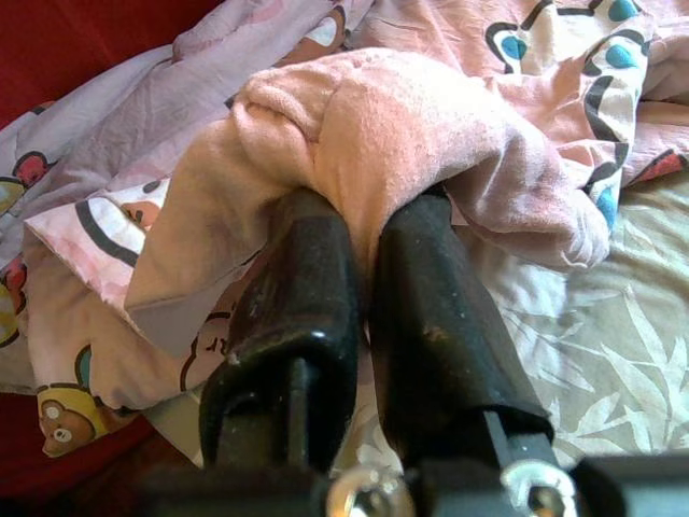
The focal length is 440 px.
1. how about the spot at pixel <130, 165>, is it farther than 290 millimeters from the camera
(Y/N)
Y.
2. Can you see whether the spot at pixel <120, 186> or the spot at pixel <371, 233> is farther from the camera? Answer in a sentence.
The spot at pixel <120, 186> is deeper.
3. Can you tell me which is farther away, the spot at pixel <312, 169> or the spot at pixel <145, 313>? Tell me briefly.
The spot at pixel <145, 313>, by depth.
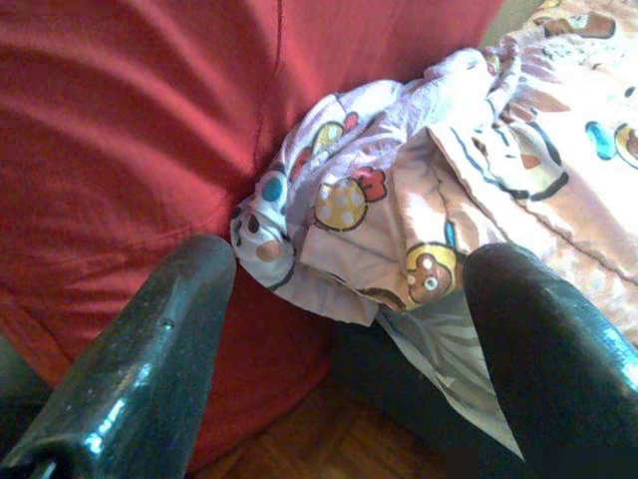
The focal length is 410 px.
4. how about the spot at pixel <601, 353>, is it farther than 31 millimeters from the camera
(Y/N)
Y.
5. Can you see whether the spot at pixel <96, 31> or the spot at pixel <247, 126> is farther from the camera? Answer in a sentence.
The spot at pixel <247, 126> is deeper.
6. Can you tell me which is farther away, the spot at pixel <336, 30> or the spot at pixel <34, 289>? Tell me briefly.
The spot at pixel <336, 30>, by depth.
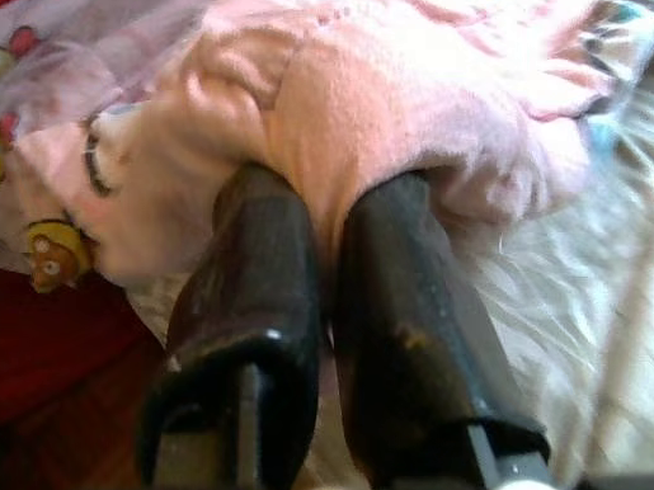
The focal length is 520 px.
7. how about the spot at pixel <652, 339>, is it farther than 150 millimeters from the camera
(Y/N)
Y.
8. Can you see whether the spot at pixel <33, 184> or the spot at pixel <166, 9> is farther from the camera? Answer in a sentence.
The spot at pixel <166, 9> is deeper.
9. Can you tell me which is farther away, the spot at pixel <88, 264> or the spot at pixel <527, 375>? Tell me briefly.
The spot at pixel <88, 264>, by depth.
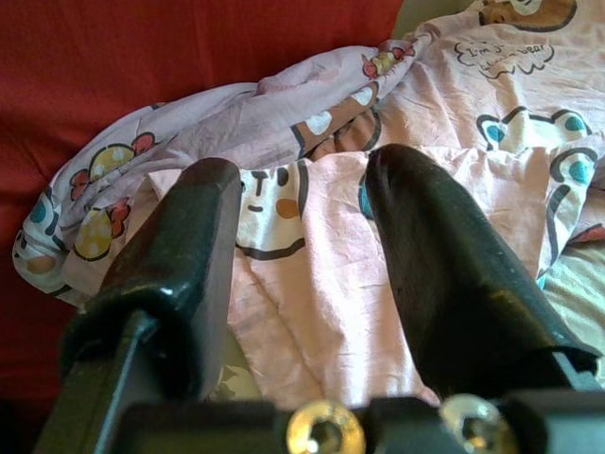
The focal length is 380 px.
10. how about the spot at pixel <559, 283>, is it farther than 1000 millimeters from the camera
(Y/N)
N.
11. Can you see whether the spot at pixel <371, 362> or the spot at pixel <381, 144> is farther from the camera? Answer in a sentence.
The spot at pixel <381, 144> is deeper.
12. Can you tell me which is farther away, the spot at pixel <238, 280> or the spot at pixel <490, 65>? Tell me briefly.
The spot at pixel <490, 65>, by depth.
